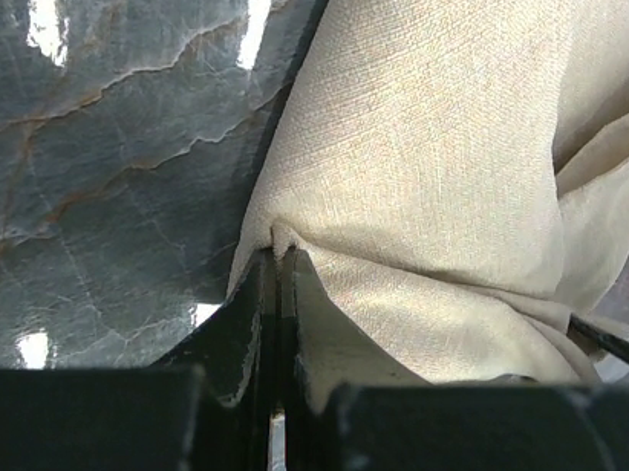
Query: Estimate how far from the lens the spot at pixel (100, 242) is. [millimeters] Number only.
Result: 125
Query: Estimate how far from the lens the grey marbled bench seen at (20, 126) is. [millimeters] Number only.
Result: 101
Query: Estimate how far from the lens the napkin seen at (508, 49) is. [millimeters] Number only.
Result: 157
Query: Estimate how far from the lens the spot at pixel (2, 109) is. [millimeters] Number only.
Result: 98
